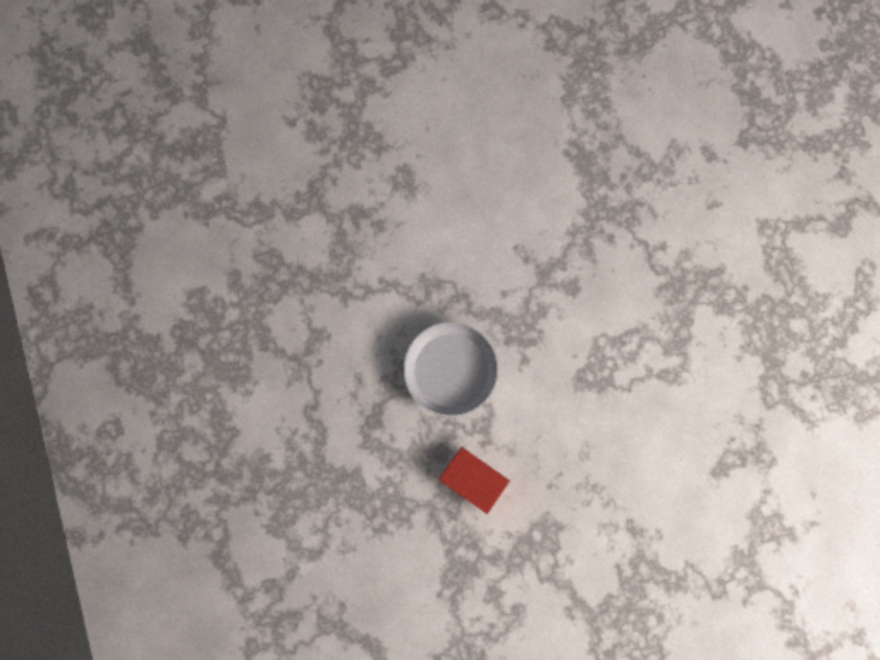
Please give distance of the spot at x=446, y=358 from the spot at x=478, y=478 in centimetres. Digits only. 11.9
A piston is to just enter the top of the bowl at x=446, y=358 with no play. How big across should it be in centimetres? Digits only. 8.7
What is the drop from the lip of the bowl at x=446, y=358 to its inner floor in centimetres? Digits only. 1.7
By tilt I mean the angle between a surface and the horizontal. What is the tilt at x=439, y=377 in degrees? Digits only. 0
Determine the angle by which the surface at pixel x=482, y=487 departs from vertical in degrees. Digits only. 90
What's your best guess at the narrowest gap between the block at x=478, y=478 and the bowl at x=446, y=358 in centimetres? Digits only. 2.8
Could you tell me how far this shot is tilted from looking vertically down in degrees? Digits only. 9
